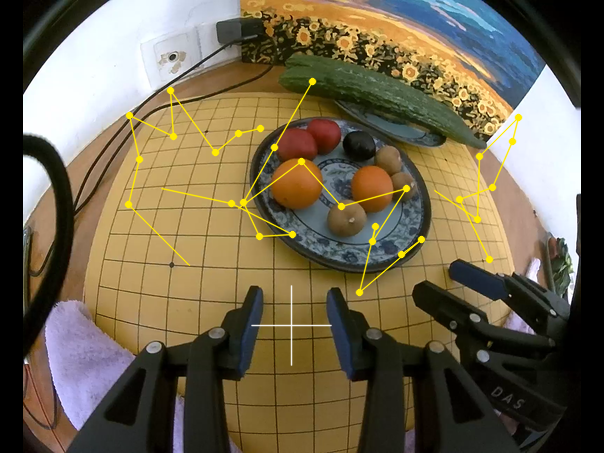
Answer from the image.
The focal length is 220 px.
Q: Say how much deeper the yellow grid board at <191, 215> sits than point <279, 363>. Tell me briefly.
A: Looks like 3.2 cm.
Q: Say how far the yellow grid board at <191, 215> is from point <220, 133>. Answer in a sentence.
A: I'd say 9.3 cm.
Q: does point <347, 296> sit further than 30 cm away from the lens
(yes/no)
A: no
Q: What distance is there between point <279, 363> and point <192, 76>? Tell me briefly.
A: 38.3 cm
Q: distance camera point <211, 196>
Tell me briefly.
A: About 15.3 cm from the camera.
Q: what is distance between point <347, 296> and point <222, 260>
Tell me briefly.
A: Around 8.6 cm.
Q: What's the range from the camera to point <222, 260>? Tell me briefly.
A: 13.5 cm.
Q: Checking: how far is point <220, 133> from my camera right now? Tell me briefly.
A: Roughly 18.2 cm.
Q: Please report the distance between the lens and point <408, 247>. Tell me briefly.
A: Estimated at 13.8 cm.
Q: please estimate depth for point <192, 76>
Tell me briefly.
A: 23.6 cm.
